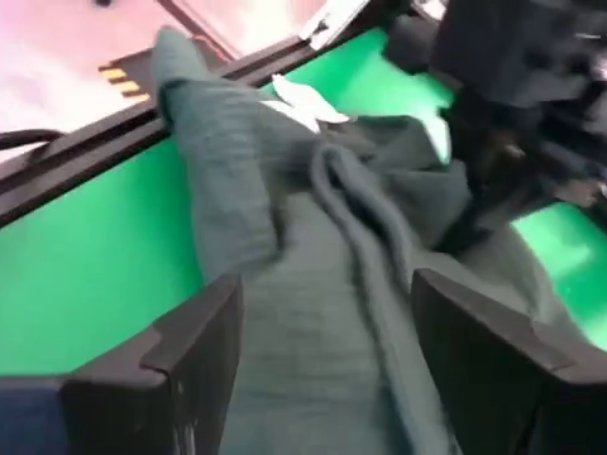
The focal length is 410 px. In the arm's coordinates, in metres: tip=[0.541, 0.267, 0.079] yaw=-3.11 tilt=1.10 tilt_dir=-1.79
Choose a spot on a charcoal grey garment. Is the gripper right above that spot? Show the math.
Charcoal grey garment: pixel (328, 207)
Where the gripper would land: (231, 379)
Offset right in the picture: about 0.031 m
Offset up in the picture: about 0.079 m
Picture right, in the arm's axes = (cos(yaw), sin(yaw)) = (cos(-3.11), sin(-3.11)) = (-1.000, -0.032)
Picture up, in the arm's axes = (-sin(yaw), cos(yaw)) = (0.032, -1.000)
Move = offset right * picture right + offset up * picture up = 0.031 * (-1.000, -0.032) + 0.079 * (0.032, -1.000) = (-0.028, -0.080) m
New position = tip + move = (0.541, 0.267) + (-0.028, -0.080) = (0.513, 0.187) m
Distance to move = sqrt((-0.028)^2 + (-0.080)^2) = 0.085 m
Lined up (within 0.02 m)? 0.085 >= 0.02, so no
